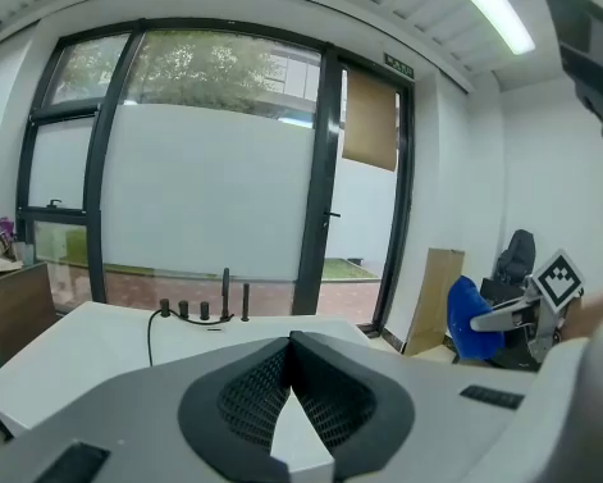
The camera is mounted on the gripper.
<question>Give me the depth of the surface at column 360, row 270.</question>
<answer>Roughly 1.656 metres</answer>
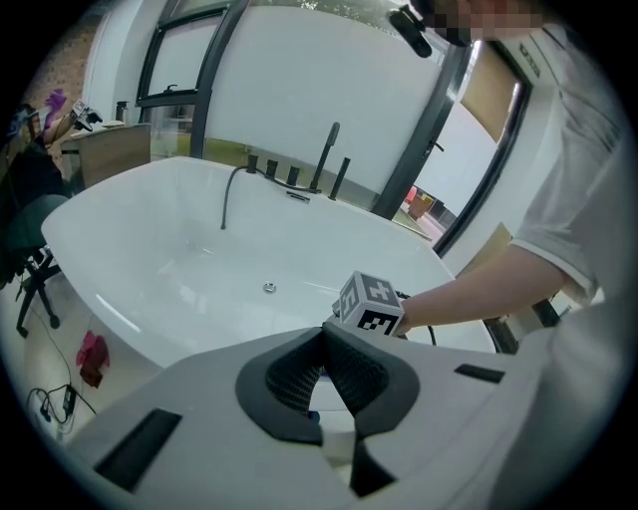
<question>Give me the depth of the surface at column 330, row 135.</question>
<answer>Roughly 0.374 metres</answer>
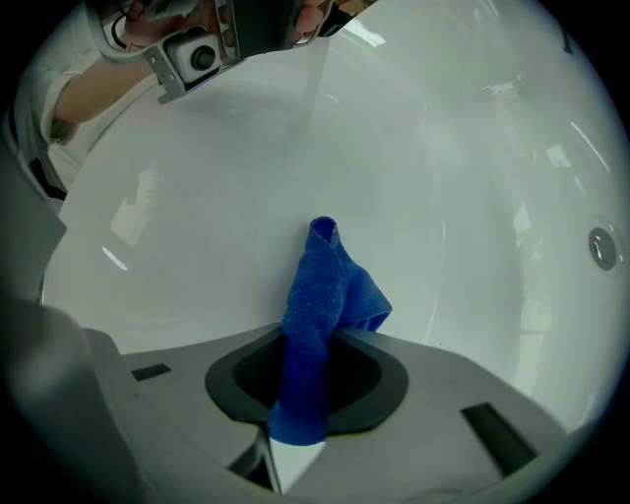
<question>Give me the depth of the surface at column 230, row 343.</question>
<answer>Roughly 0.067 metres</answer>
